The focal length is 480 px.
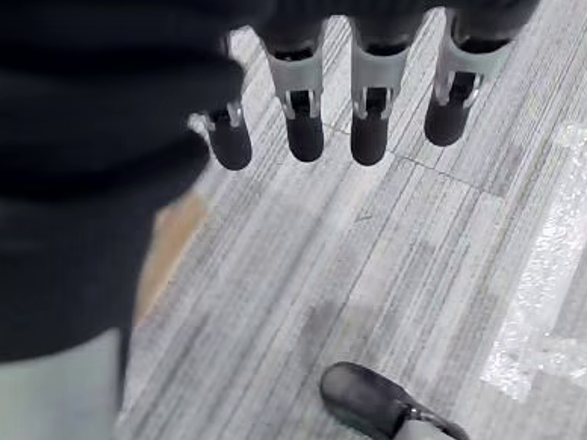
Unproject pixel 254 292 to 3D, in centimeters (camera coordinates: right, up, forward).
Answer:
(-5.1, -9.7, 62.8)

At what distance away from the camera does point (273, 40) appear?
4.03 inches

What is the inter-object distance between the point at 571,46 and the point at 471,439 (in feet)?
1.818

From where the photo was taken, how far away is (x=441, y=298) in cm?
59.4

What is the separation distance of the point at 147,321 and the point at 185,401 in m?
0.117

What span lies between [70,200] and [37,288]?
0.019 metres

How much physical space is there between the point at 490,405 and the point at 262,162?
1.411ft

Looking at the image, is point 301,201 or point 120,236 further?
point 301,201

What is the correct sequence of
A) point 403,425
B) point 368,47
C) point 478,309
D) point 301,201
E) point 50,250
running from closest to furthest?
point 50,250, point 368,47, point 403,425, point 478,309, point 301,201

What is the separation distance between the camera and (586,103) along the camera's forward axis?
64.9cm

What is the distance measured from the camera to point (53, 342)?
0.335 ft

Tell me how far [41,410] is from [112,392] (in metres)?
0.020

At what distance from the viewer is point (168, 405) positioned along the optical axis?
59.6 centimetres

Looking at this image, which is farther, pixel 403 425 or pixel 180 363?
pixel 180 363

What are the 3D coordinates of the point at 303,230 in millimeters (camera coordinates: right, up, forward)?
(13, -15, 647)

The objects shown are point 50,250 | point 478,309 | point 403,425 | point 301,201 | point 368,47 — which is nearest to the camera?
point 50,250

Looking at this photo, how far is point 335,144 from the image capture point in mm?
681

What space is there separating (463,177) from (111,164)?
63.3 centimetres

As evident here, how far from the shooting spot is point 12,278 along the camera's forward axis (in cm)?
6.6

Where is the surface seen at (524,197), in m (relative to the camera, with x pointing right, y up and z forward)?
(0.302, 0.029, 0.620)

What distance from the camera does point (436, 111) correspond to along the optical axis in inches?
6.14

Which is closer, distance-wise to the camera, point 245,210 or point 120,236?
point 120,236

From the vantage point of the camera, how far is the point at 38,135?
0.054m
